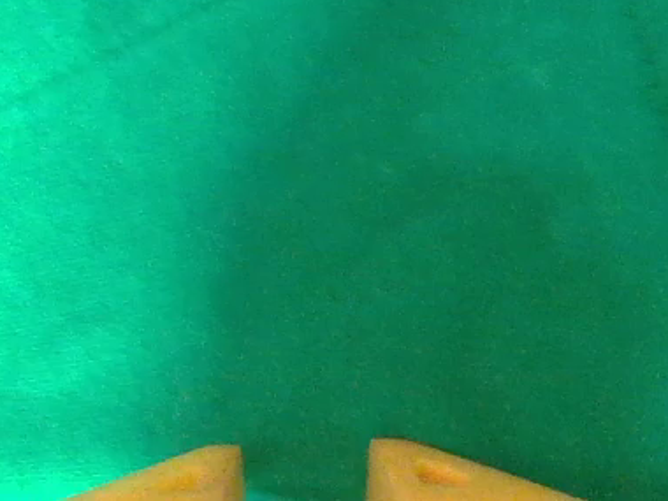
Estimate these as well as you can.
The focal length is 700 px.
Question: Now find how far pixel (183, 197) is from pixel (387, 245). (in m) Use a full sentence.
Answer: The estimated distance from pixel (183, 197) to pixel (387, 245) is 0.029 m.

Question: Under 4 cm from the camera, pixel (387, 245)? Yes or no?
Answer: No

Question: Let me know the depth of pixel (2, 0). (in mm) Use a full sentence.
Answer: The camera sees pixel (2, 0) at a depth of 100 mm.

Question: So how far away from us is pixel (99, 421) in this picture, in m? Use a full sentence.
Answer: In camera coordinates, pixel (99, 421) has a depth of 0.104 m.

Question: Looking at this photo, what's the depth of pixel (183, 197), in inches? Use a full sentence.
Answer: Pixel (183, 197) is at a depth of 3.8 in.

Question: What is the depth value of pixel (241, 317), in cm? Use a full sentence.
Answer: Pixel (241, 317) sits 9.7 cm from the camera.

